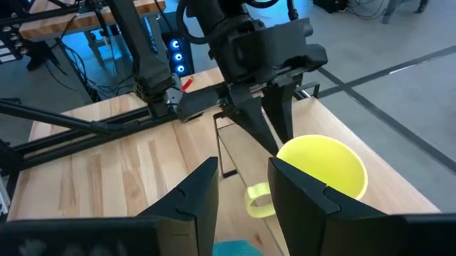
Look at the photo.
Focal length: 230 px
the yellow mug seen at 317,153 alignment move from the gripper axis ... right: 0.09 m, down: 0.06 m
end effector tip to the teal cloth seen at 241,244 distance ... 0.30 m
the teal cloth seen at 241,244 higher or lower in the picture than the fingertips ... lower
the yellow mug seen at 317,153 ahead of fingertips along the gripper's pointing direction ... 0.13 m
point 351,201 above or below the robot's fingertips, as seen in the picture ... below
